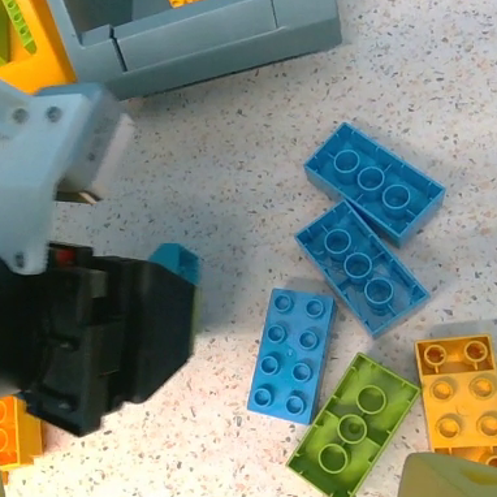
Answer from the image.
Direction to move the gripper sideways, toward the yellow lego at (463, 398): right.
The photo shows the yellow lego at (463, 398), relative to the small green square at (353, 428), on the right.
